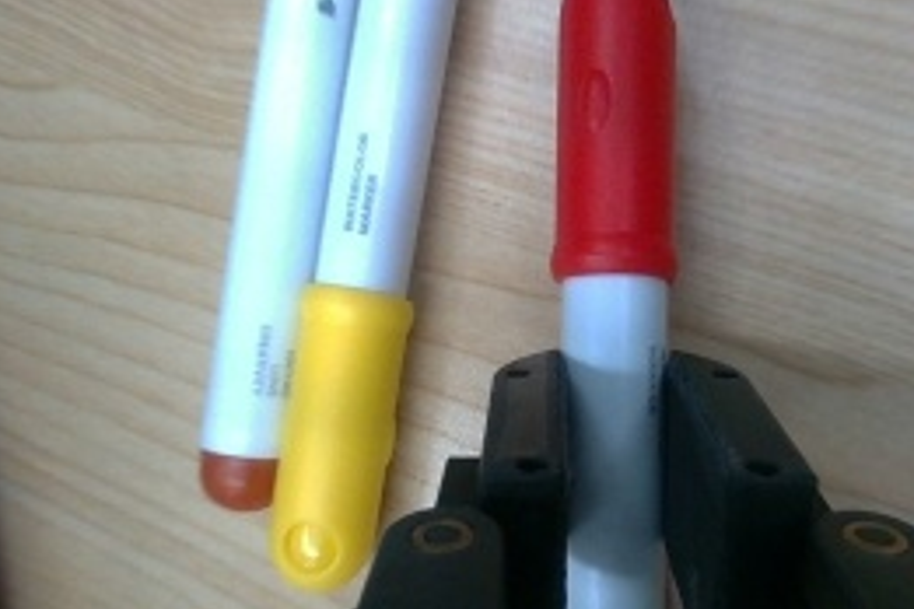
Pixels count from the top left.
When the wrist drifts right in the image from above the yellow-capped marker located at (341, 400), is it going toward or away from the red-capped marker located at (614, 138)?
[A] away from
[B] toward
B
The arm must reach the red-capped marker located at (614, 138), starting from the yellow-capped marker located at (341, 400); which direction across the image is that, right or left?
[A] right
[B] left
A
